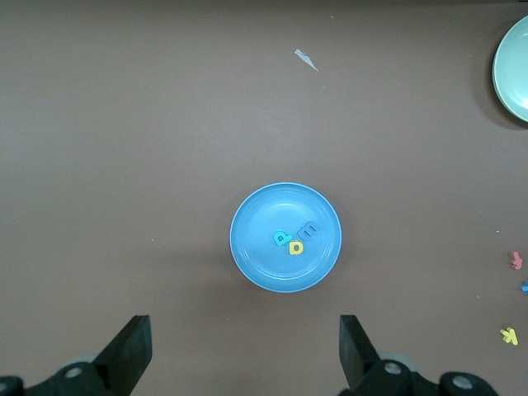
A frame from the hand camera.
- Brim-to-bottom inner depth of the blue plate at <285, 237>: 1.7 cm
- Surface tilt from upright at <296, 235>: 86°
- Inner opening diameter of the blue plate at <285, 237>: 18.4 cm
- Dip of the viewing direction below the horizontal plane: 87°
